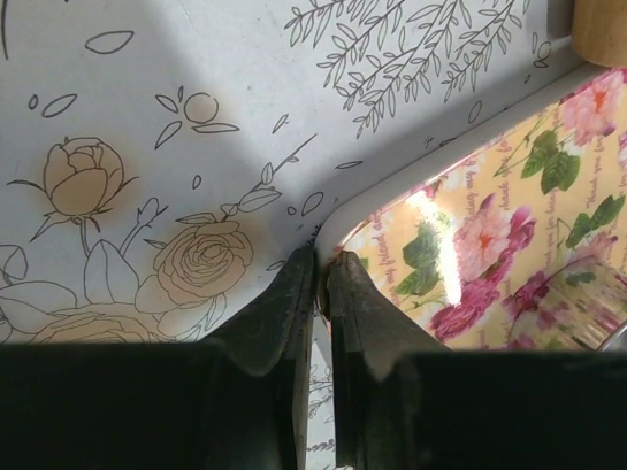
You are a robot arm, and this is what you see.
fingertips to the floral board at (x=534, y=183) along approach axis - 1.6 in
TCP lateral offset to the floral board at (x=534, y=183) - right: 3.0 in
